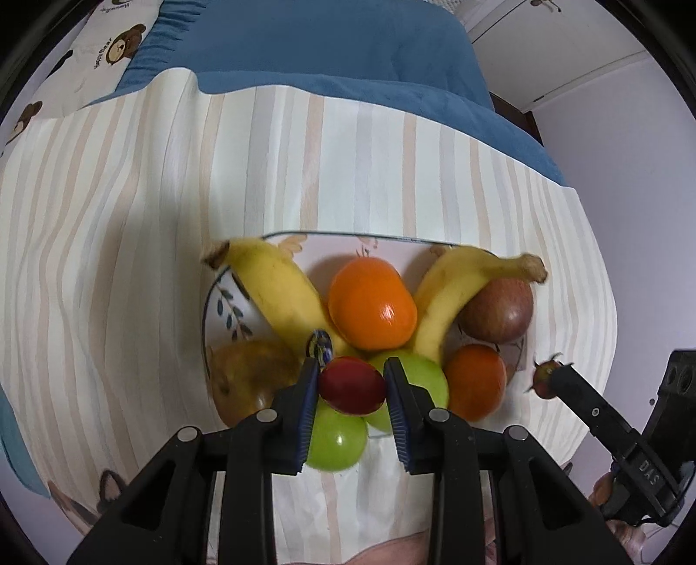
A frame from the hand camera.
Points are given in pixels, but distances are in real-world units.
The vector from the spot at pixel x=530, y=125 to the spot at pixel x=395, y=298 has a length of 94 inches.
The nearer to the camera, of the spot at pixel x=395, y=298 and the spot at pixel x=534, y=366, is the spot at pixel x=395, y=298.
In this image, the depth of the spot at pixel x=202, y=336 is roughly 6 inches.
The distance from the spot at pixel x=202, y=336 to the spot at pixel x=534, y=366 is 12 inches.
Seen from the camera, the spot at pixel x=530, y=125 lies further off than the spot at pixel x=259, y=172 by about 52 inches.
